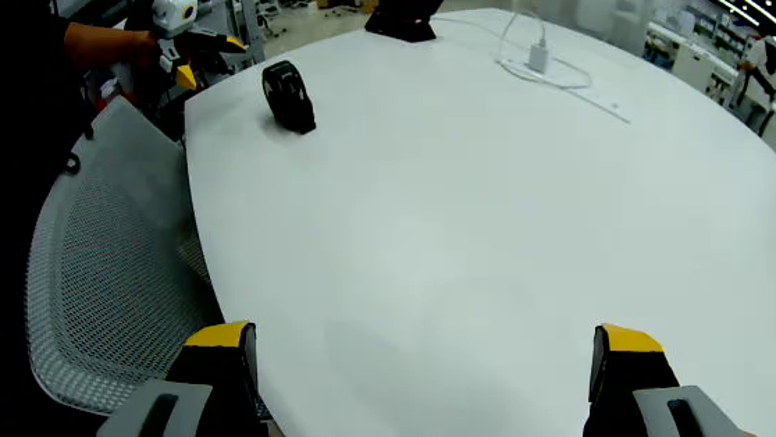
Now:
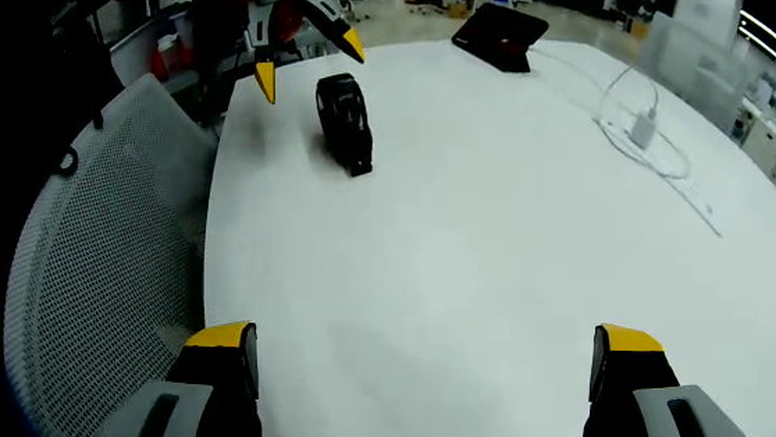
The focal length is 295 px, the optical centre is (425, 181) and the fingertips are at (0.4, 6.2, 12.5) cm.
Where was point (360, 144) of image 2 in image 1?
[303, 110]
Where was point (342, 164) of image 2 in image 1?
[292, 129]
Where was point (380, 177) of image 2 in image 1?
[323, 131]
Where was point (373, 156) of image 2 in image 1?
[315, 117]
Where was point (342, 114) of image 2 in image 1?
[286, 88]
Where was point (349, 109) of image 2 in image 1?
[291, 82]
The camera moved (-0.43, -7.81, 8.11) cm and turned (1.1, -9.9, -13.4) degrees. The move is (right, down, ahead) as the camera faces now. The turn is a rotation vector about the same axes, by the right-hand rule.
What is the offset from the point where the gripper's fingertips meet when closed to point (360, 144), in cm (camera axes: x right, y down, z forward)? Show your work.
Match in image 1: (303, 110)
Lens distortion: too large to triangulate
Estimated depth ~ 30.4 cm
Right of the camera = (x - centre x) * depth / focal length = (360 - 425) * 30.4 / 295 = -6.7 cm
Down from the camera = (y - centre y) * depth / focal length = (144 - 181) * 30.4 / 295 = -3.8 cm
Offset = (right, down, depth) - fingertips = (-6.7, -3.8, 30.4) - (0.4, 6.2, 12.5) = (-7.1, -10.0, 17.9) cm
Between the fingers? no
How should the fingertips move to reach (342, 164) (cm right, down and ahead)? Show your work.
Match in image 1: (292, 129)
Lens distortion: too large to triangulate
Estimated depth ~ 31.6 cm
Right of the camera ~ -9.1 cm
Down from the camera ~ -1.8 cm
Offset = (right, down, depth) - fingertips = (-9.1, -1.8, 31.6) - (0.4, 6.2, 12.5) = (-9.5, -8.0, 19.1) cm
Between the fingers? no
